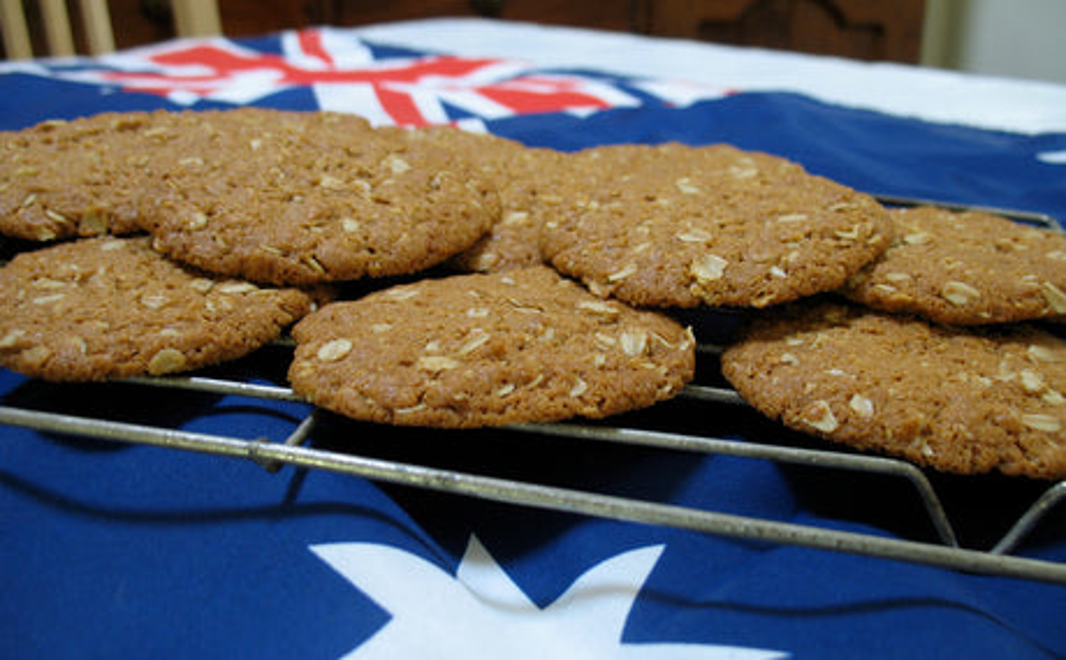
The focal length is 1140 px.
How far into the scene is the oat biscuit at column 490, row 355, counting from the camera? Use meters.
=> Roughly 0.219 meters from the viewpoint.
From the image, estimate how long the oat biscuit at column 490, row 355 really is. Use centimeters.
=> Around 7.8 centimeters, longest side.
